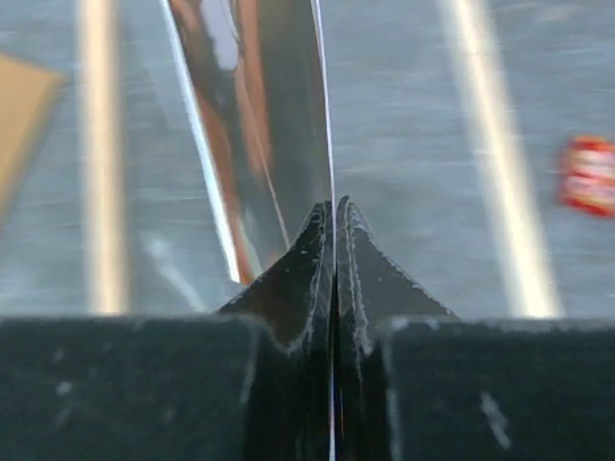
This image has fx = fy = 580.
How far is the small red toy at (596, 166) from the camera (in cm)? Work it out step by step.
Physical span ≈ 7.3 cm
Opposite edges: (592, 215), (599, 137)
Span in the image = sqrt((599 - 592)^2 + (215 - 137)^2) = 78 px
Depth = focal length * physical span / span in the image = 580 * 7.3 / 78 = 54.3 cm
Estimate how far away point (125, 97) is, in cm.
43.0
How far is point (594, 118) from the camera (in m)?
0.55
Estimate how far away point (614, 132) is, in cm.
55.2
